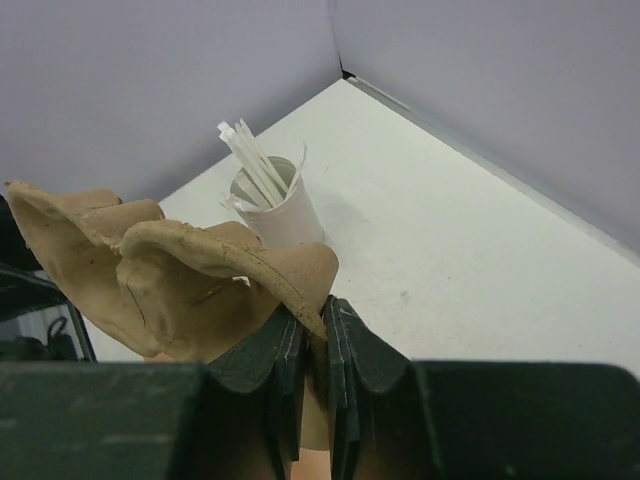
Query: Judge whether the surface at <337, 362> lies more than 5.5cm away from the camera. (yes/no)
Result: Yes.
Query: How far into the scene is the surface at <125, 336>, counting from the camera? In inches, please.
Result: That's 7.6in.
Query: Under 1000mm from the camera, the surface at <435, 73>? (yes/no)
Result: Yes.
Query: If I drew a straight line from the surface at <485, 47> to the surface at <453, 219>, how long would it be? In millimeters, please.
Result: The distance is about 250mm.
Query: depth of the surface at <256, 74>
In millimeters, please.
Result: About 793mm from the camera.
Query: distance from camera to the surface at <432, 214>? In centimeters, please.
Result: Depth: 63.3cm.
